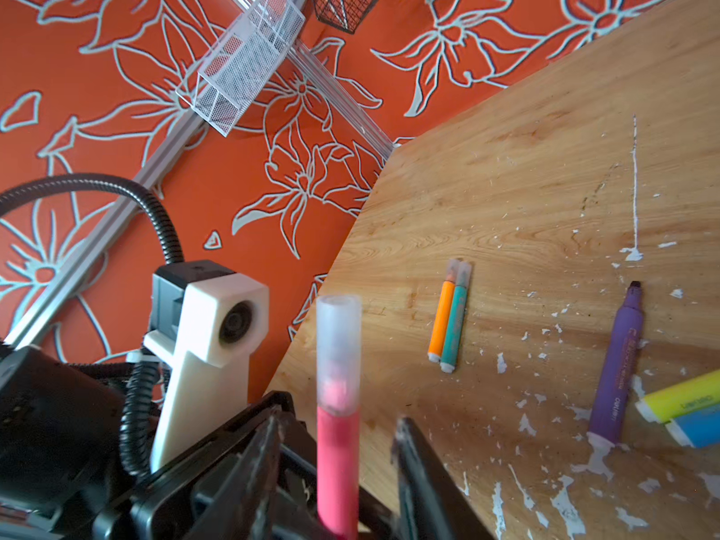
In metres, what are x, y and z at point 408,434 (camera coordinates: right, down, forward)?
(0.013, 0.043, 0.088)

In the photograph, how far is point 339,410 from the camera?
10.2 cm

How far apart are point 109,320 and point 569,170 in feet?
2.509

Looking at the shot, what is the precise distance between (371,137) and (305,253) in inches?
14.55

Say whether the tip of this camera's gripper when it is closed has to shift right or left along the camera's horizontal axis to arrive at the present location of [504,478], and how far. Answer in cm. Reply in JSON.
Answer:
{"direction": "right", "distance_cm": 12.3}

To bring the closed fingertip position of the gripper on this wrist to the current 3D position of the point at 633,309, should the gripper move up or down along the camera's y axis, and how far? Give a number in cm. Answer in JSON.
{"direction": "up", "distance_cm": 2.1}

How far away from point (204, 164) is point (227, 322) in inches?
24.74

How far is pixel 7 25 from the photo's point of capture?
1.515 ft

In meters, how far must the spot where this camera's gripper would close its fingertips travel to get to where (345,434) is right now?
0.010

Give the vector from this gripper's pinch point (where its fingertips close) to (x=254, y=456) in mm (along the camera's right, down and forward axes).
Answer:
(-19, -4, -19)

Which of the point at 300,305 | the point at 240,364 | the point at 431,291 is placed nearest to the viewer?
the point at 240,364

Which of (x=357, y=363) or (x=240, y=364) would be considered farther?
(x=240, y=364)

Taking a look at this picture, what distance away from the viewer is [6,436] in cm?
12.5

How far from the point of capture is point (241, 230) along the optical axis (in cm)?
67.5

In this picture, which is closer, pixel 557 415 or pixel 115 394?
pixel 115 394

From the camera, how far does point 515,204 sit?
40.7 centimetres

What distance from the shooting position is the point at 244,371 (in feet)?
0.521

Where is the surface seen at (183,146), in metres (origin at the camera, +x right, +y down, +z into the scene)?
(-0.370, -0.241, 0.599)

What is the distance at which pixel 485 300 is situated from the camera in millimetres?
361

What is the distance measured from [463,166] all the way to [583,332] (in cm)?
35.2

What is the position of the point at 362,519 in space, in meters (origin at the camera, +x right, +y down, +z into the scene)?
(0.001, 0.093, 0.124)

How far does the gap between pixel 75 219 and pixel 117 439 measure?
552 mm

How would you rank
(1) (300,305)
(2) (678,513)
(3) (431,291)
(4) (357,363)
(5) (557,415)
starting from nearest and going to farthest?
1. (4) (357,363)
2. (2) (678,513)
3. (5) (557,415)
4. (3) (431,291)
5. (1) (300,305)

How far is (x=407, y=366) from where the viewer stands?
15.60 inches

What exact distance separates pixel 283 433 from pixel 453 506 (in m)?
0.106

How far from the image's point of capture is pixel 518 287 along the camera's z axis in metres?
0.339

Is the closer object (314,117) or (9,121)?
(9,121)
